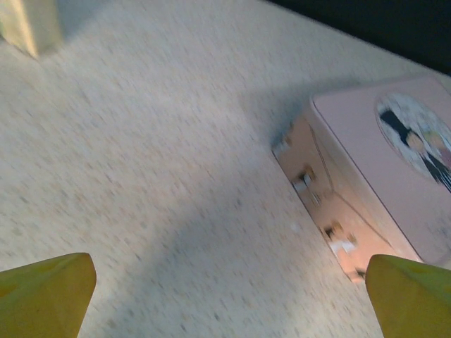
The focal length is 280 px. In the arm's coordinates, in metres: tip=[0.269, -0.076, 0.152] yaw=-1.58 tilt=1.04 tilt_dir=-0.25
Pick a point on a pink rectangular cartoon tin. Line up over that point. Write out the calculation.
Pink rectangular cartoon tin: at (363, 158)
Spot straight below the gripper: (160, 300)
Gap right in the picture ≈ 0.151 m
Gap up in the picture ≈ 0.112 m
Picture right, in the arm's axes = (cos(yaw), sin(yaw)) = (cos(-1.58), sin(-1.58)) = (-0.009, -1.000)
Picture up, in the arm's axes = (-sin(yaw), cos(yaw)) = (1.000, -0.009)
Move = gap right × picture right + gap up × picture up = 0.151 × (-0.009, -1.000) + 0.112 × (1.000, -0.009) = (0.111, -0.152) m
New position = tip + move = (0.269, -0.076) + (0.111, -0.152) = (0.380, -0.228) m
Length of the move = √(0.111² + (-0.152)²) = 0.188 m
Lined up already (within 0.02 m)? 0.188 ≥ 0.02, so no
